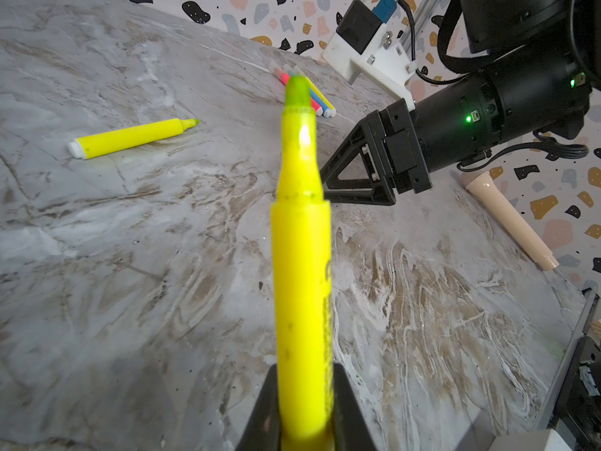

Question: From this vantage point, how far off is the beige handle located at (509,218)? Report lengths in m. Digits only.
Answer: 0.482

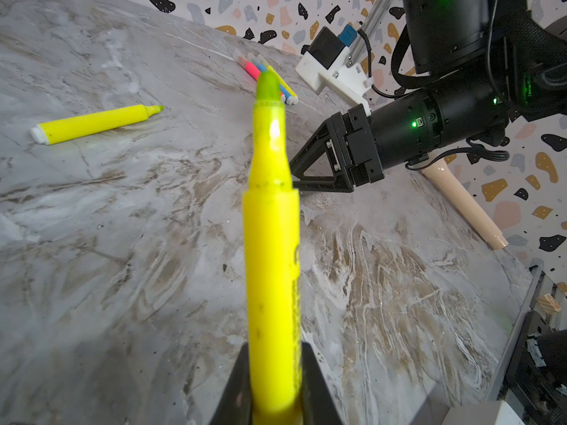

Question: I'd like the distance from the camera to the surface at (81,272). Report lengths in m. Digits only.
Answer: 0.160

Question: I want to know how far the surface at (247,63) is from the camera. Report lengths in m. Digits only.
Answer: 0.455

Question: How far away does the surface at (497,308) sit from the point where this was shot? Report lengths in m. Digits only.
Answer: 0.369

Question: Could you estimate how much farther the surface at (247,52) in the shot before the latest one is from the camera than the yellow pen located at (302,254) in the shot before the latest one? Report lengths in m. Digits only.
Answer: 0.431

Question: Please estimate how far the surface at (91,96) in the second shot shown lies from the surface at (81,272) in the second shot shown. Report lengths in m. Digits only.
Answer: 0.191

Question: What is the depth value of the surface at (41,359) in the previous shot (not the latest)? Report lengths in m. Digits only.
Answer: 0.141

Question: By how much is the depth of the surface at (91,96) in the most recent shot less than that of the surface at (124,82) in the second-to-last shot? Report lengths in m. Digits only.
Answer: 0.045

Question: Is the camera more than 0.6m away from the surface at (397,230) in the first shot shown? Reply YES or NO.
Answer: NO

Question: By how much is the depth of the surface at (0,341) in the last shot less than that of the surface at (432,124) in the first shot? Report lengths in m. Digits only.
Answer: 0.071

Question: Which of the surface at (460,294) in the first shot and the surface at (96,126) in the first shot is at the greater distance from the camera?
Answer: surface at (460,294) in the first shot

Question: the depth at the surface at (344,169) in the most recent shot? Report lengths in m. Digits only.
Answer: 0.218

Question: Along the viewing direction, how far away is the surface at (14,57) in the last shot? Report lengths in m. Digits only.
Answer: 0.242

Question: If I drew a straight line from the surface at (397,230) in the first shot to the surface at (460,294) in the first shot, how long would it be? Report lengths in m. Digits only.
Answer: 0.110

